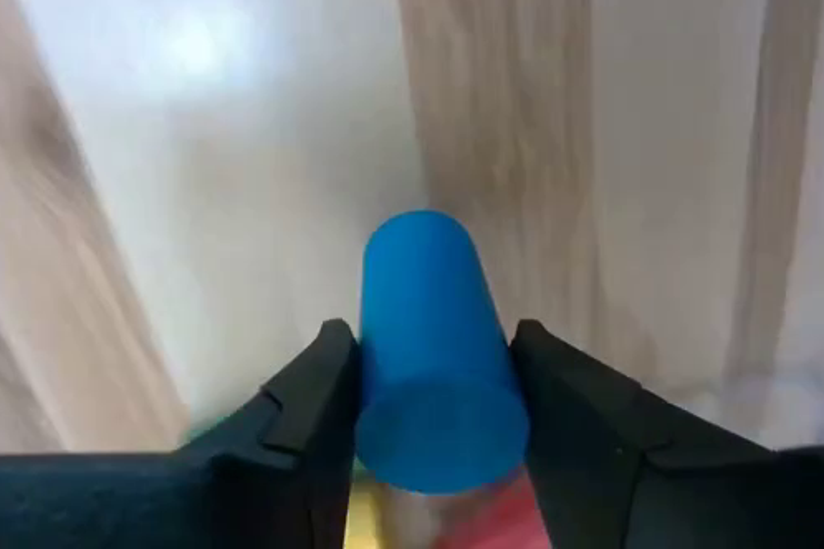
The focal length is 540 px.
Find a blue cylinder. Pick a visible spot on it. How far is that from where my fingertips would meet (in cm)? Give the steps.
Where the fingertips would meet: pixel (430, 350), depth: about 11.0 cm
Blue cylinder: pixel (435, 351), depth: about 8.5 cm
Forward = object depth - fingertip depth = 8.5 - 11.0 = -2.5 cm
Right of the fingertips: about -0.1 cm
Down from the fingertips: about -0.4 cm
Straight-line distance = sqrt(forward^2 + right^2 + down^2) = sqrt((-2.5)^2 + (-0.1)^2 + (-0.4)^2) = 2.5 cm
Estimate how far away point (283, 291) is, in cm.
15.5
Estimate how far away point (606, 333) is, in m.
0.166
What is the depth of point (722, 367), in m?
0.174
